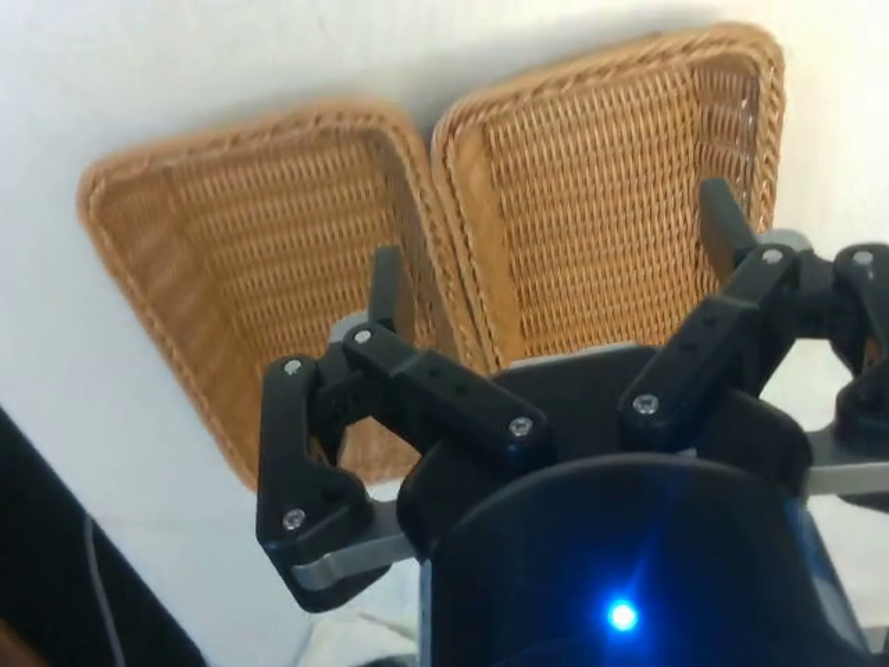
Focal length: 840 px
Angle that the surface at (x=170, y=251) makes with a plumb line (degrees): 23
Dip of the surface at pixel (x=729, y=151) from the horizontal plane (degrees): 66
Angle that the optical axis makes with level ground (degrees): 50
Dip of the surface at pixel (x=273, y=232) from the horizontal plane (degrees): 1
